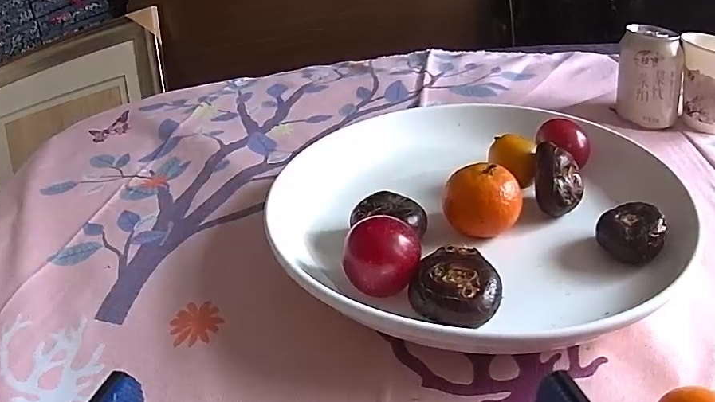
Going straight to the red tomato at (383, 247) from the can at (648, 90), does the wrist move toward the image's right or left side?
A. left
B. right
Answer: A.
An arm moving in from the image's left side grabs the first object it reaches horizontally. Which is it, the can at (648, 90) or the dark chestnut at (453, 287)?
A. the dark chestnut
B. the can
Answer: A.
Cropping slivers off the image's lower edge, which object is lost sooner, the red tomato at (383, 247) or the can at (648, 90)?
A. the red tomato
B. the can
Answer: A.
